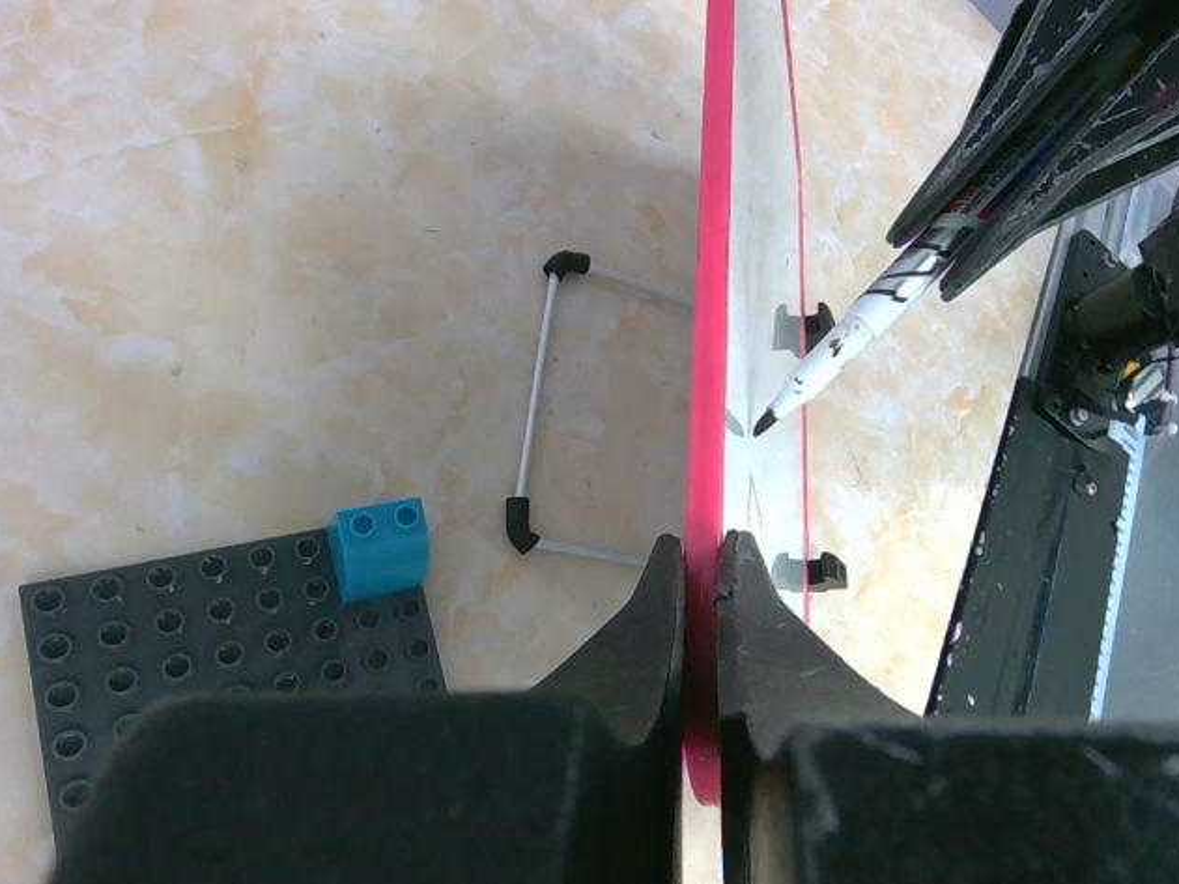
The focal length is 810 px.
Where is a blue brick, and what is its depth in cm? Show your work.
Location: (378, 533)
Endpoints: (332, 559), (427, 540)
Size in pixels = √((427 − 332)² + (559 − 540)²) = 97 px
True size ≈ 3.4 cm
Depth = focal length × true size / size in pixels = 810 × 3.4 / 97 = 28.4 cm
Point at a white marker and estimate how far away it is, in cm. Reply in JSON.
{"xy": [923, 260], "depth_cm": 18.3}
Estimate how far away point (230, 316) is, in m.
0.333
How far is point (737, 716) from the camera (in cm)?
7.5
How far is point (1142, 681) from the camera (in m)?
0.548
